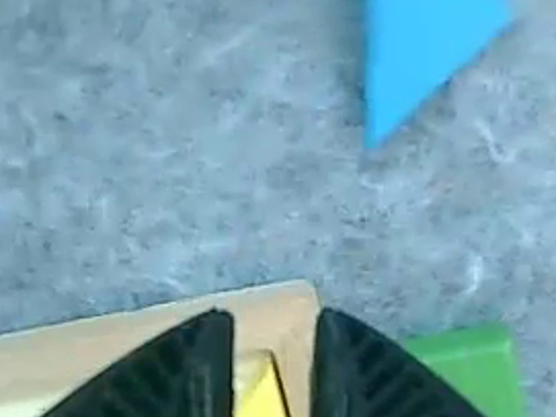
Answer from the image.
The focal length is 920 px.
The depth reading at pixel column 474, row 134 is 6.6 in.
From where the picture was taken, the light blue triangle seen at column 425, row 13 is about 5.9 in away.
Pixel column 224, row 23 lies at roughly 6.4 in from the camera.
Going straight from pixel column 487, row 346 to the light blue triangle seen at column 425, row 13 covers 2.6 in.
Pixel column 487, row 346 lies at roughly 6.9 in from the camera.
